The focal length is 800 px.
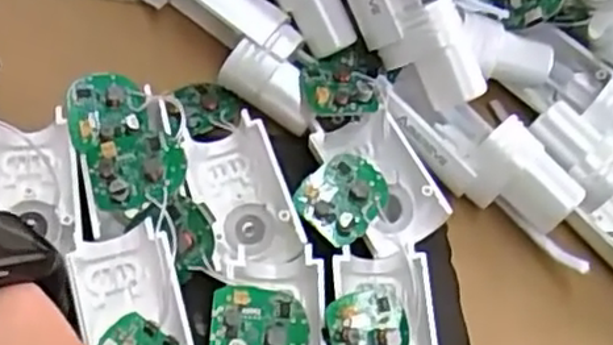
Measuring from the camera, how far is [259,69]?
1.076ft

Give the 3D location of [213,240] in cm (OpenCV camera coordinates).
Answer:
(-3.3, 2.4, 28.9)

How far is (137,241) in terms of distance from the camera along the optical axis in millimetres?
285

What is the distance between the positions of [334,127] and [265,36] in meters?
0.048

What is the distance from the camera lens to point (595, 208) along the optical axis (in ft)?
1.084

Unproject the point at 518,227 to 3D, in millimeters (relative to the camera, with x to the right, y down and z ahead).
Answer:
(89, 23, 341)

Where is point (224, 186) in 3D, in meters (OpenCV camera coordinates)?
(-0.032, 0.005, 0.317)

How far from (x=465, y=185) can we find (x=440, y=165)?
0.013m

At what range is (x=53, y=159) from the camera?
0.308 meters

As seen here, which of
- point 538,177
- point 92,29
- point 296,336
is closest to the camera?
point 296,336

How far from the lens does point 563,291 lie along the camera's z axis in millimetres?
344

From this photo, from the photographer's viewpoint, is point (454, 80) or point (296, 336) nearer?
point (296, 336)

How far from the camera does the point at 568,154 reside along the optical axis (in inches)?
12.98

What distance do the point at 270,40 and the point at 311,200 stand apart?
71 mm

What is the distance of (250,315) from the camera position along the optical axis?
27.8cm

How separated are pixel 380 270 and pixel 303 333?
0.046 metres

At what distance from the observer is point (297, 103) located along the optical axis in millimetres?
330

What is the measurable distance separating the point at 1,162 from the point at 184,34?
98 mm

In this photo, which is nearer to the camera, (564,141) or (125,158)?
(125,158)

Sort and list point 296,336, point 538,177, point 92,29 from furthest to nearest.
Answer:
point 92,29 → point 538,177 → point 296,336

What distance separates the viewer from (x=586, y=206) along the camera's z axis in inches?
12.95

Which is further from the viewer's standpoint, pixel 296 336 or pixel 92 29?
pixel 92 29

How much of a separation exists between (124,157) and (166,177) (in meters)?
0.017
